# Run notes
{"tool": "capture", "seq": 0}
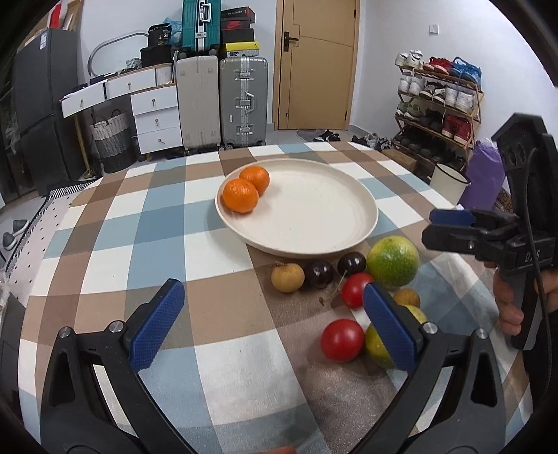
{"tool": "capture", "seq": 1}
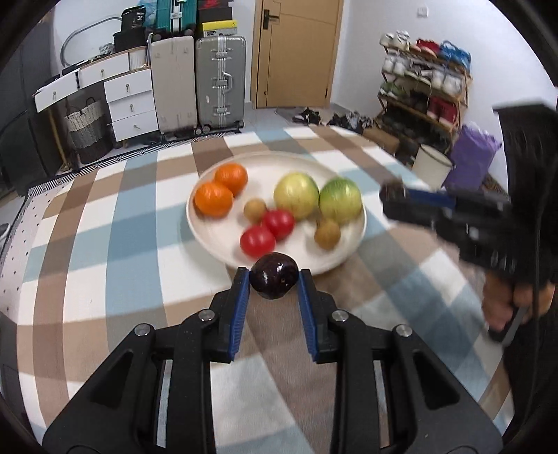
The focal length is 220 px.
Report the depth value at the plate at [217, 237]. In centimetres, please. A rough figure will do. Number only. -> 24
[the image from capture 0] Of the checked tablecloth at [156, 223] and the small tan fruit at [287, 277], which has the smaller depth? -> small tan fruit
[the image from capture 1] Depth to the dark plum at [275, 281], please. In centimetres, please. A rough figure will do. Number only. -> 12
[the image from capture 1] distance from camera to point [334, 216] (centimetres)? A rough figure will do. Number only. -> 24
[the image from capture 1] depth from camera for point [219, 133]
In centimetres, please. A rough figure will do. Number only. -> 159
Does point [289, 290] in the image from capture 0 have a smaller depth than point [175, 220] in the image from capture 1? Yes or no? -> yes
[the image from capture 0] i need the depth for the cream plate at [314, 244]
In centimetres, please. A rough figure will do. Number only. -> 25
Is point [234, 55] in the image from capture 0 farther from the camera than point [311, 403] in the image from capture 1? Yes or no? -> yes
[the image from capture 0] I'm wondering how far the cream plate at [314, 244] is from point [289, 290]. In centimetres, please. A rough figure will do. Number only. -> 7
